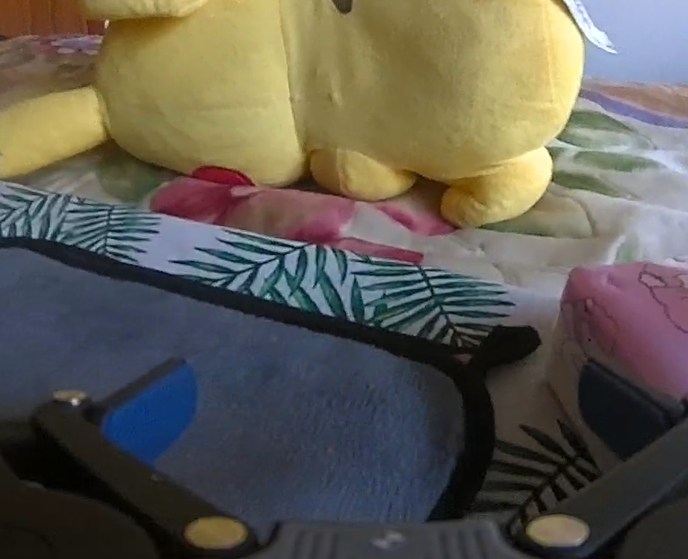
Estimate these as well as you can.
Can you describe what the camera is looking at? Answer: A large yellow plush toy sits on a floral blanket at the back. In front of it are a white cloth with a leaf print, a dark-edged cloth with a loop at its corner, and a pink patterned object on the right. The two gripper fingers reach in from the bottom of the view.
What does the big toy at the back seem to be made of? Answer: Soft plush fabric
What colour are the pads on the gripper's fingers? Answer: The pads are blue.
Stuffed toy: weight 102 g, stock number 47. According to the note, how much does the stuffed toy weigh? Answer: The stuffed toy weighs 102 g.
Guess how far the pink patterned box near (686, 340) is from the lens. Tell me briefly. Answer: Maybe 0.152 metres.
